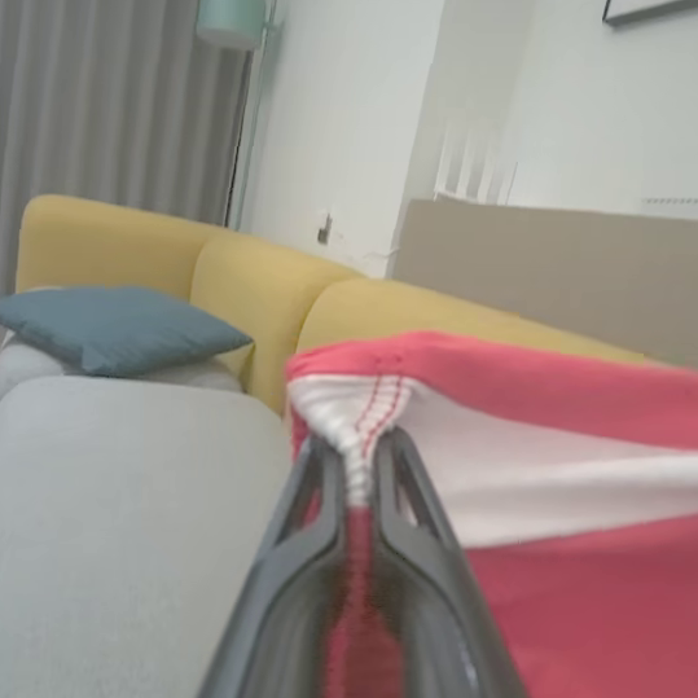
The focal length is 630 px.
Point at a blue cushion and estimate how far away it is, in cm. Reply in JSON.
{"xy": [115, 326], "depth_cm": 145.3}
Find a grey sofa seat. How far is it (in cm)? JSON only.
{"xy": [109, 545], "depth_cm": 70.6}
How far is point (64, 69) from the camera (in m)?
3.01
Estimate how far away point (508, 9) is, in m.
1.70
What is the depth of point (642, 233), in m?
1.03
